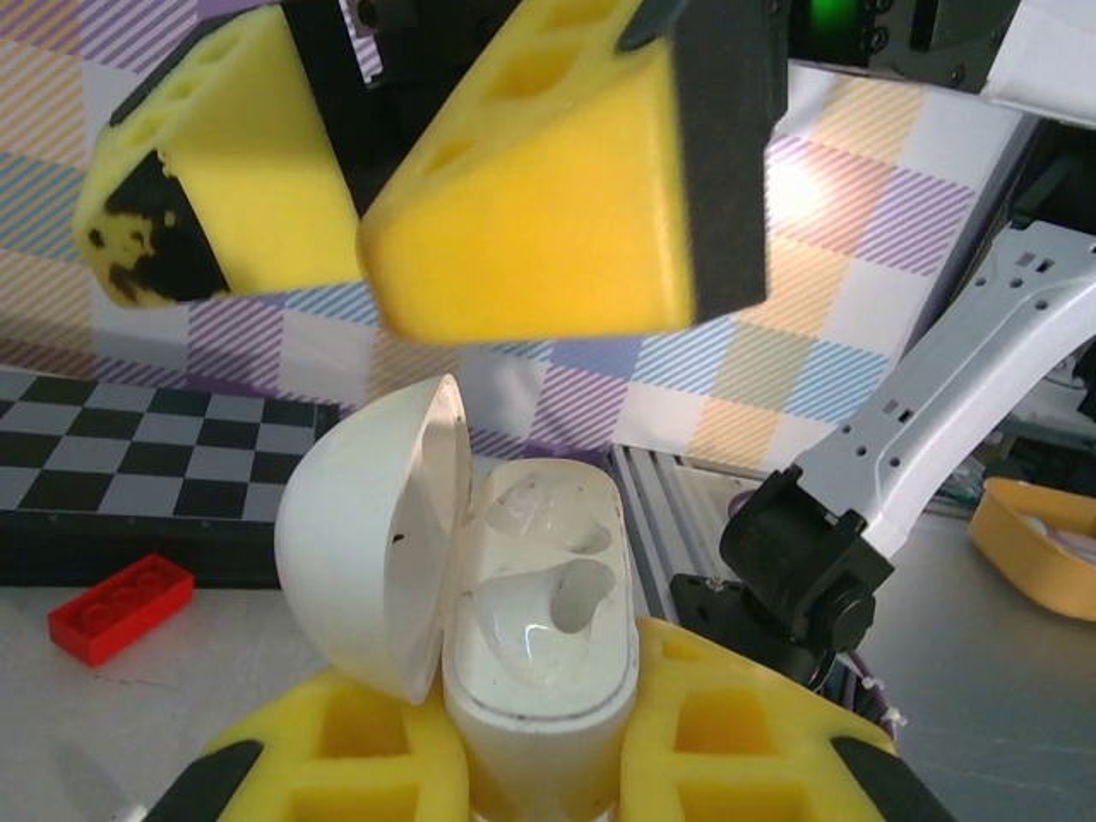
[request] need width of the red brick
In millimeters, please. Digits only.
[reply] 37
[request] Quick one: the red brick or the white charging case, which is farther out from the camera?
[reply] red brick
